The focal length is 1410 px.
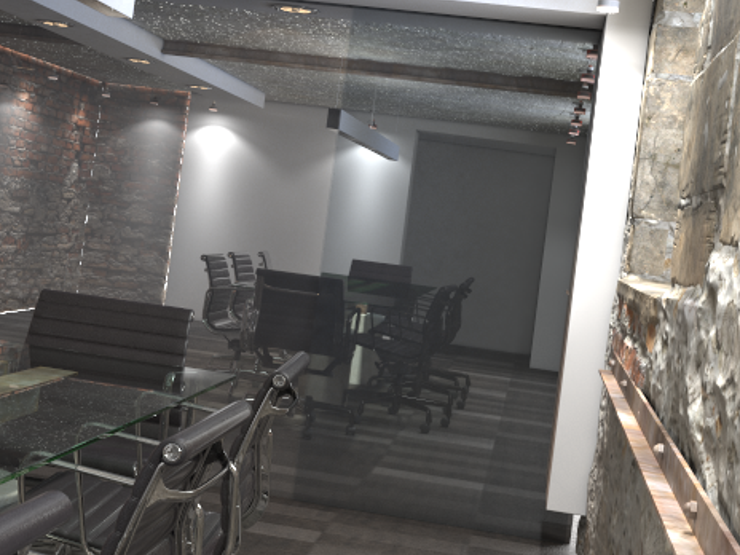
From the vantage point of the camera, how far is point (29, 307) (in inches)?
232

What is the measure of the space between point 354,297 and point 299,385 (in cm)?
43

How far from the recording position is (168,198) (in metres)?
5.81

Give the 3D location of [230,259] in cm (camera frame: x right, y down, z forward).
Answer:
(-57, -8, 579)

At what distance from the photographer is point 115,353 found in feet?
13.5

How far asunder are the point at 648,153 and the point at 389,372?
145cm

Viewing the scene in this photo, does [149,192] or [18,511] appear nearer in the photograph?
[18,511]

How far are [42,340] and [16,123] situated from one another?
200 cm

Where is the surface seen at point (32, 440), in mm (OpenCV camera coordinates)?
(-589, 285, 2462)

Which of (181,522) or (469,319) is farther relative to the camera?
(469,319)

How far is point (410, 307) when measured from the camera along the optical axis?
18.6 ft

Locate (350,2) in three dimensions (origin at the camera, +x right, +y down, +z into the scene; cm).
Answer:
(-8, -110, 559)

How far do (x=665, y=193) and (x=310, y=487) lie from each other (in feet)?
6.25

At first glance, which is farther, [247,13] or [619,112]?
[247,13]

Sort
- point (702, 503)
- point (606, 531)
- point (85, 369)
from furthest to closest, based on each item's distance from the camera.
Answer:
point (606, 531), point (85, 369), point (702, 503)

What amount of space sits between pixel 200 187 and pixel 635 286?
2241mm

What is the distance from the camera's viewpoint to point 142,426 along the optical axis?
13.5ft

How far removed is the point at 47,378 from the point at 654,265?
2375mm

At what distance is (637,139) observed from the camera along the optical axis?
17.0 feet

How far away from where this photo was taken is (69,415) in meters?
2.78

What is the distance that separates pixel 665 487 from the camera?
2382 millimetres

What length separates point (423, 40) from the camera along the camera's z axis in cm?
564

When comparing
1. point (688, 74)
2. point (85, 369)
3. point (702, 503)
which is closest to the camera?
point (702, 503)
